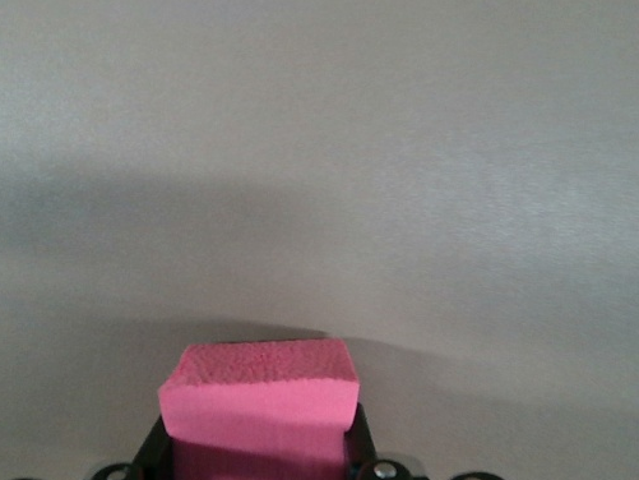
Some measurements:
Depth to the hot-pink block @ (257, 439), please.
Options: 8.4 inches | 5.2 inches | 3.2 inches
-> 5.2 inches
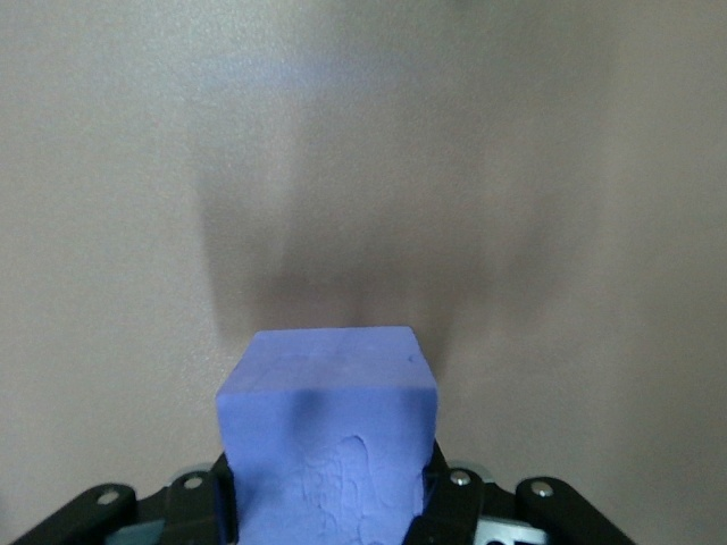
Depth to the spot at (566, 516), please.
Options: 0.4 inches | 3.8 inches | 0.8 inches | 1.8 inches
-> 3.8 inches
